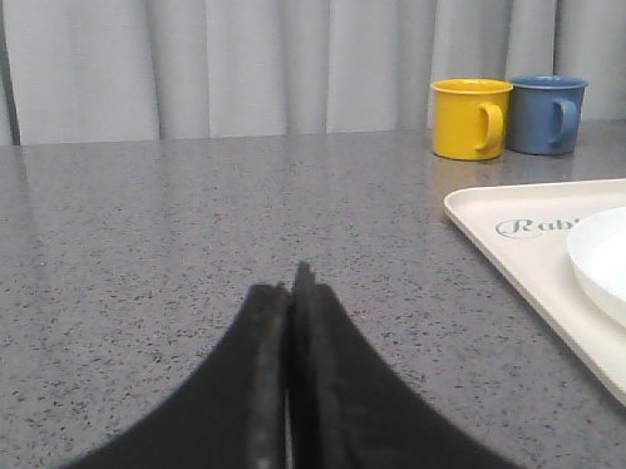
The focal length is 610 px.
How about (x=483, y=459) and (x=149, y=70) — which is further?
(x=149, y=70)

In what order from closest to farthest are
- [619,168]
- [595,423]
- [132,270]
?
[595,423], [132,270], [619,168]

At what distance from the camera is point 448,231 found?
0.433 metres

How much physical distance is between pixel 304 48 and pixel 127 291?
416 mm

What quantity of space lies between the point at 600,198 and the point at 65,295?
0.389m

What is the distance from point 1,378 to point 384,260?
0.726ft

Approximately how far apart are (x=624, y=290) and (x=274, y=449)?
12.74 inches

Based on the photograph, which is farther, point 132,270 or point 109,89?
point 109,89

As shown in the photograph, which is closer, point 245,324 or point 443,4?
point 245,324

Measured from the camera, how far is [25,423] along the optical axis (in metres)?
0.255

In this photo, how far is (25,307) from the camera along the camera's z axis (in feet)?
1.125

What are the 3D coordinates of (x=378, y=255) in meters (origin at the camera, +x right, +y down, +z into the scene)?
(0.042, 0.013, 0.398)

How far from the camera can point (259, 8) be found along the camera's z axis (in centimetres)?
64.6

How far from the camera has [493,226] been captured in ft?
1.430

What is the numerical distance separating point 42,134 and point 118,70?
115 millimetres

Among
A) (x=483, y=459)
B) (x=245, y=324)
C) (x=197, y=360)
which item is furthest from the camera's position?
(x=197, y=360)

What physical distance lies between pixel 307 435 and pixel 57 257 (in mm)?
359

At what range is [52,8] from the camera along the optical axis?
61.9cm

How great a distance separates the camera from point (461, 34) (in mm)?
677

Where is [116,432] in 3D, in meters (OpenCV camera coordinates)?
(-0.078, 0.078, 0.249)

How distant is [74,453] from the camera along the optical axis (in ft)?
0.785

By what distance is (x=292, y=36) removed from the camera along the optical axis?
675 mm

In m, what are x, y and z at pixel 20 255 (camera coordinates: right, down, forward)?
(-0.194, 0.014, 0.407)
